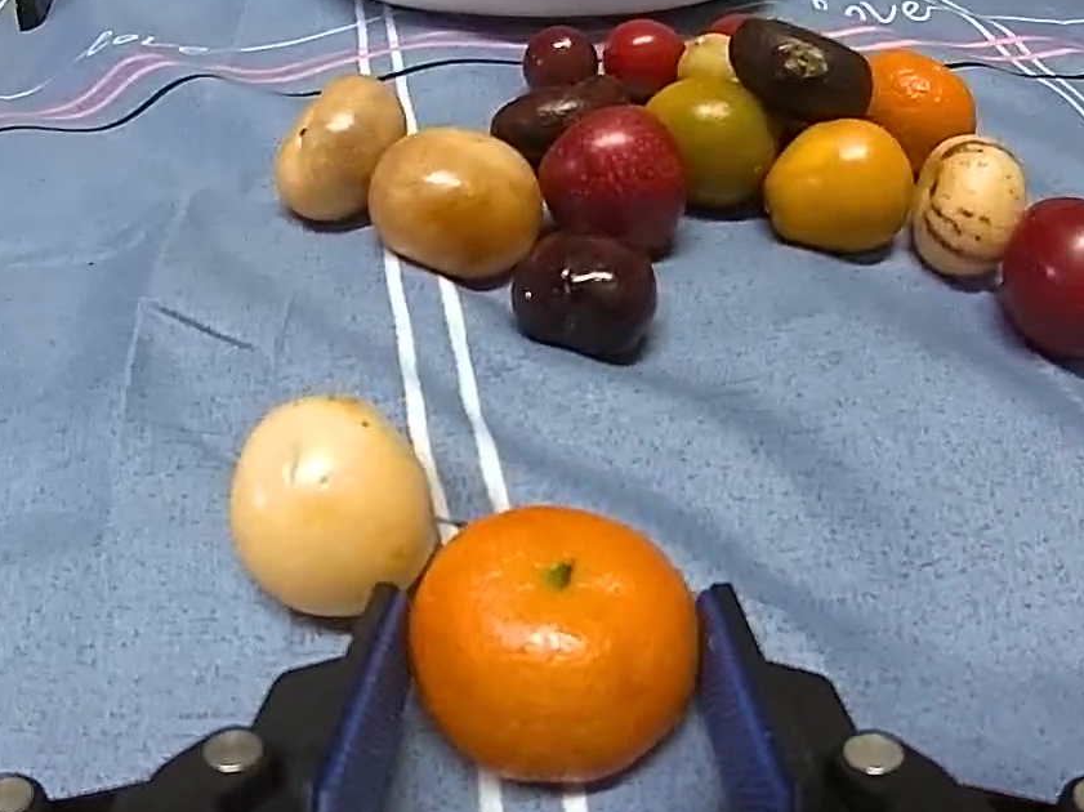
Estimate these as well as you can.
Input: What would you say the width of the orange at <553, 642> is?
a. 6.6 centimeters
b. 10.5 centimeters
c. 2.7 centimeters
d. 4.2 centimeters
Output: d.
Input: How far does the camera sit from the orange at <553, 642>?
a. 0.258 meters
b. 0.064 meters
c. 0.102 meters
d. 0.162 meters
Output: c.
